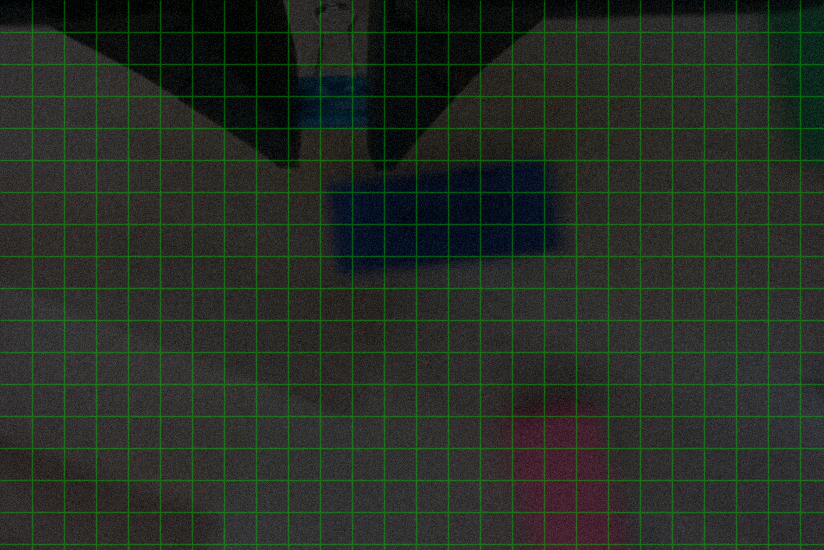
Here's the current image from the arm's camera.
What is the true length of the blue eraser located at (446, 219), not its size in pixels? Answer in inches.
2.0 inches.
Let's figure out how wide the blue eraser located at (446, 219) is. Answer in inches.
I'd estimate 0.8 inches.
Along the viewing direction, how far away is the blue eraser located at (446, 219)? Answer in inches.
The blue eraser located at (446, 219) sits about 5.0 inches away.
